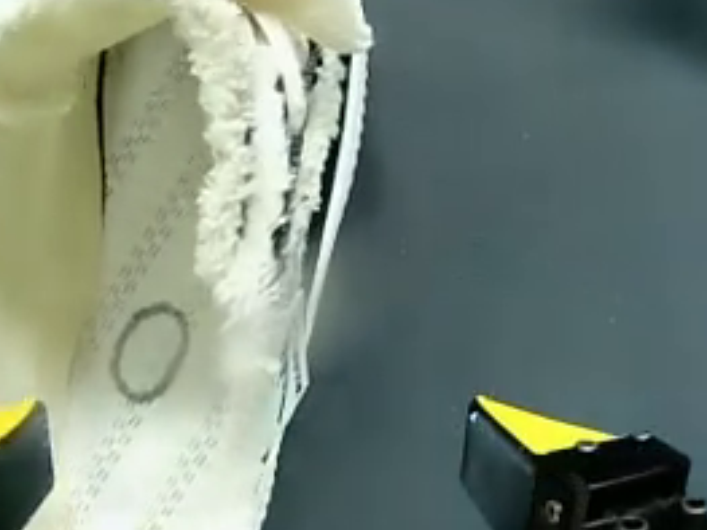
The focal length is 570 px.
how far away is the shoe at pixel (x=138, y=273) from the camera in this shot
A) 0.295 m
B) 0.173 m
B
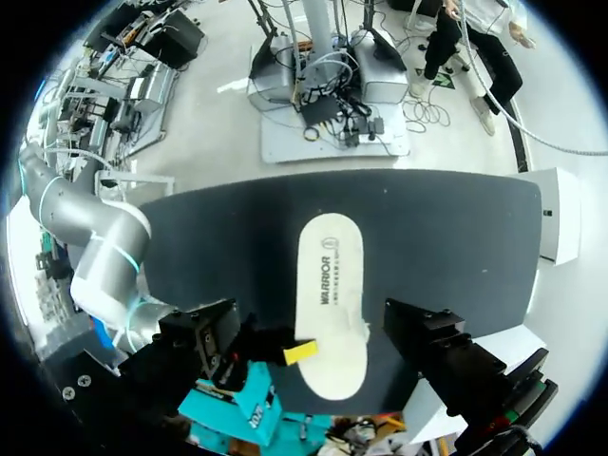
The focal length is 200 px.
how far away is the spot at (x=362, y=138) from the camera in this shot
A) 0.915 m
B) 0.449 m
A
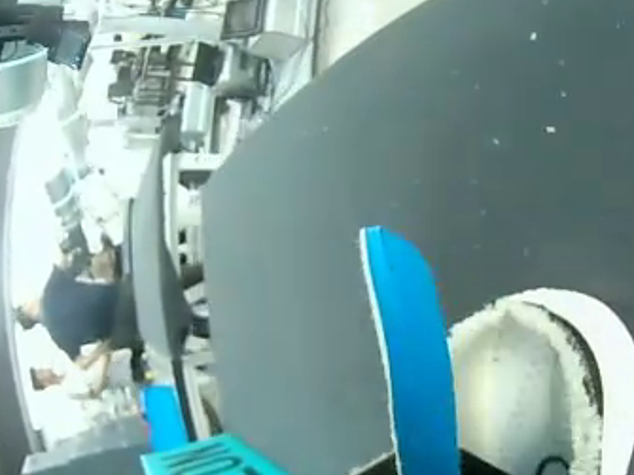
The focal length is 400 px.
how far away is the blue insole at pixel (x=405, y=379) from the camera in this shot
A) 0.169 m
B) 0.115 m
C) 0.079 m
C
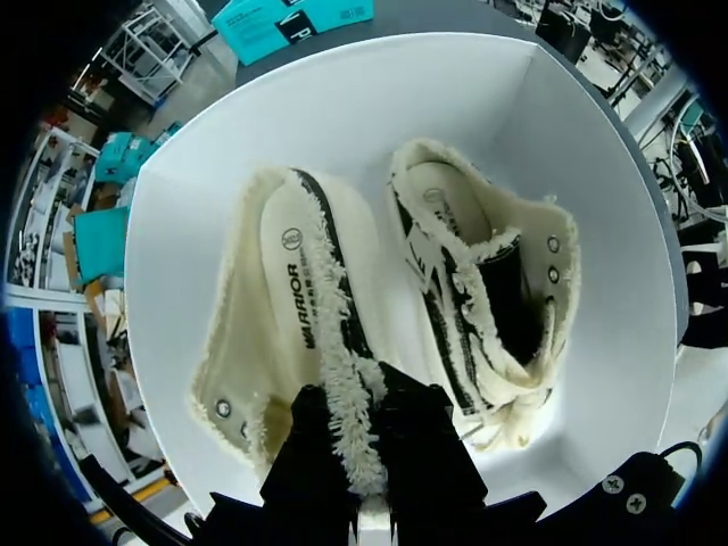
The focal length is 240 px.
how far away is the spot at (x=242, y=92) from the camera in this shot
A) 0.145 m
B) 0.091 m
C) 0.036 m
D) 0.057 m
B
